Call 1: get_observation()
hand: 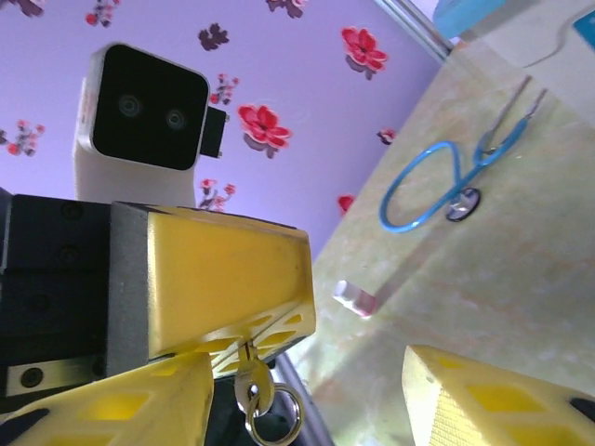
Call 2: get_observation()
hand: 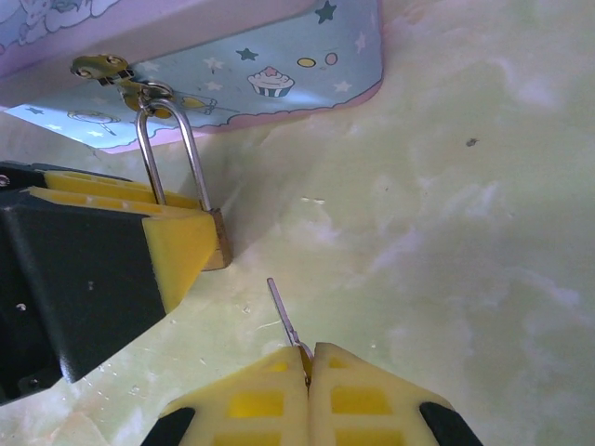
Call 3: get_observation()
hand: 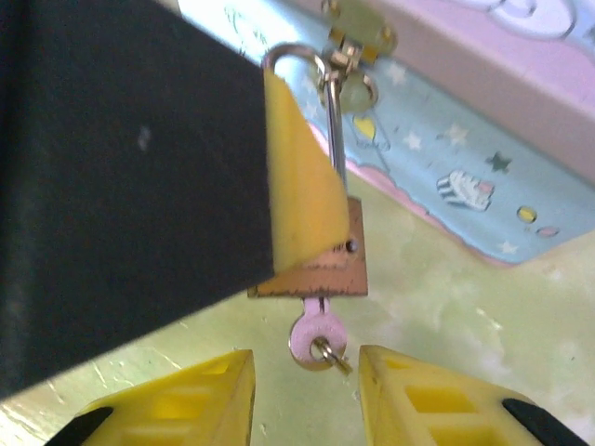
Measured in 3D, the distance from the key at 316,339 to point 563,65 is 81 millimeters.
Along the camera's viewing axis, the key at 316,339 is 89 millimeters out.
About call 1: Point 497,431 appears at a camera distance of 57 millimeters.
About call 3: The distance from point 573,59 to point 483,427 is 76 millimeters.
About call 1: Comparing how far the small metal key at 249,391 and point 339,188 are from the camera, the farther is point 339,188.
